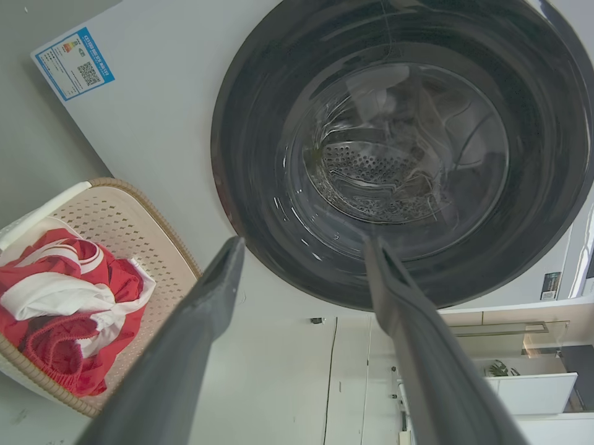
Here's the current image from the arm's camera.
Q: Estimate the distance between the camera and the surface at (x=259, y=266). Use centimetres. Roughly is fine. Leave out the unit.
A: 55
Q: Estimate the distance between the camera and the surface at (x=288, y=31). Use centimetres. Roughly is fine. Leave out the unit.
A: 32
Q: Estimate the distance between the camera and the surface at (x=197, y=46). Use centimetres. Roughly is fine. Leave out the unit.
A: 37
